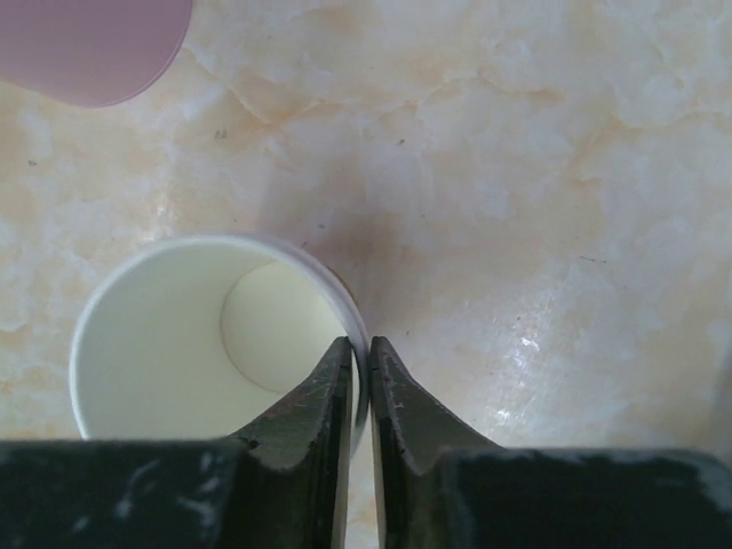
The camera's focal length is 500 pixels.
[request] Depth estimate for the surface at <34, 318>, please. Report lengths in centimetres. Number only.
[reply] 26
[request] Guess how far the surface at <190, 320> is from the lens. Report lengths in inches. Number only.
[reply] 8
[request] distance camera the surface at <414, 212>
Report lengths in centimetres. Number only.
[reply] 23
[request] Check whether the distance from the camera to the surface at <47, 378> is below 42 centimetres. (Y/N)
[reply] Y
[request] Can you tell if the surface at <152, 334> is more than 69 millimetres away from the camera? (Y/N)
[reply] Y
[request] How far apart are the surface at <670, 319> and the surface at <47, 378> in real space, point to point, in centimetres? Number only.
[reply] 32
